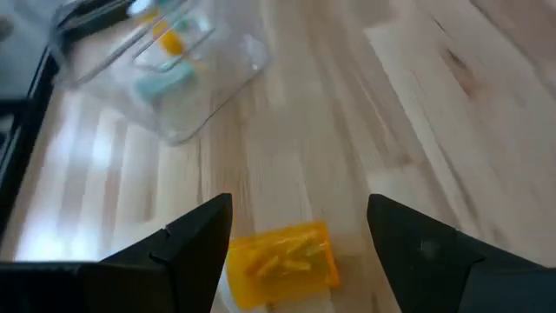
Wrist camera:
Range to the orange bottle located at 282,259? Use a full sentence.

As far as I can tell, the orange bottle located at 282,259 is 7.1 in from the camera.

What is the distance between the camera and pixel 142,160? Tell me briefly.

Pixel 142,160 lies at roughly 10.8 in from the camera.

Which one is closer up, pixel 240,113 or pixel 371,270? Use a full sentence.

Between pixel 240,113 and pixel 371,270, the one that comes first in depth is pixel 371,270.

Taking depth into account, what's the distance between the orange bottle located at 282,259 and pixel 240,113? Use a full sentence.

The real-world distance between the orange bottle located at 282,259 and pixel 240,113 is approximately 5.5 in.

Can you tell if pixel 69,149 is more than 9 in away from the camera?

Yes.

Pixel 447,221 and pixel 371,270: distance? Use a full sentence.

The real-world distance between pixel 447,221 and pixel 371,270 is approximately 2.2 in.

